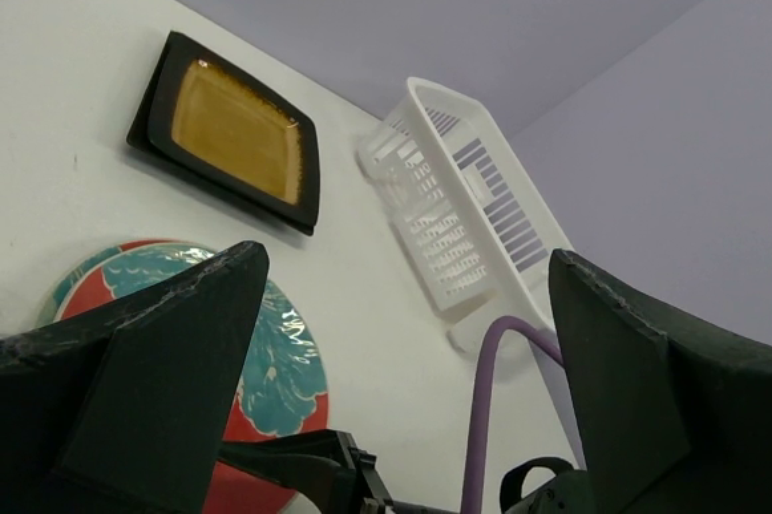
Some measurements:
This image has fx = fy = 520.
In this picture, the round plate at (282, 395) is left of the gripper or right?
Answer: Left
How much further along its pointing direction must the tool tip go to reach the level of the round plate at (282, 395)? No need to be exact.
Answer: About 6cm
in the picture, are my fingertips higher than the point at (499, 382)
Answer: Yes
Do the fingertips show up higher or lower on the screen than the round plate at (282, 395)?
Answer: Higher
